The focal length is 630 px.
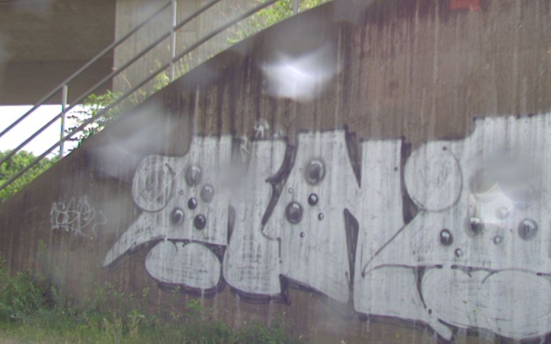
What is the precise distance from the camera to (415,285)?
5.96 m

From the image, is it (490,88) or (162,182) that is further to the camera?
(162,182)

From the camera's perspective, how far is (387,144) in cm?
631

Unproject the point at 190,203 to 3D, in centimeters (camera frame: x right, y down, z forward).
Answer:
(-105, 38, 776)

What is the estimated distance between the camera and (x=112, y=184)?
8.37 m

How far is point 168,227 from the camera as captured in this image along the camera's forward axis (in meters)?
7.83

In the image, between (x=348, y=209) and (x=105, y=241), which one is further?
(x=105, y=241)

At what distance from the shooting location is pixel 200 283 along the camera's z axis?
751cm

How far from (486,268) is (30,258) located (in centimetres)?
635

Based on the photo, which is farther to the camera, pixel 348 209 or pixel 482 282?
pixel 348 209

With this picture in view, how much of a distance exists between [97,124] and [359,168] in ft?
16.0

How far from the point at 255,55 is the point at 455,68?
2454 mm

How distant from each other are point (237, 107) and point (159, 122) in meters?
1.23

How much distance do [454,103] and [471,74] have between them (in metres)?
0.30

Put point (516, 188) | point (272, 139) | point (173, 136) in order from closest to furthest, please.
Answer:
point (516, 188), point (272, 139), point (173, 136)

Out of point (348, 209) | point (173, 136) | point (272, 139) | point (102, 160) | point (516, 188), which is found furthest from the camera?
point (102, 160)

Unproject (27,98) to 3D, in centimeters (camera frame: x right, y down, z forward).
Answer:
(-904, -260, 2307)

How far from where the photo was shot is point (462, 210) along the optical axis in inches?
227

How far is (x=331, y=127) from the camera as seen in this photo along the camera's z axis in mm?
6763

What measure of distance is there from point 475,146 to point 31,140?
21.7ft

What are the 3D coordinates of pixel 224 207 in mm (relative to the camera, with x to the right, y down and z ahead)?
(-605, 410, 7450)

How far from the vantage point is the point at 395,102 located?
6335 mm

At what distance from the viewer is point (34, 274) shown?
883cm
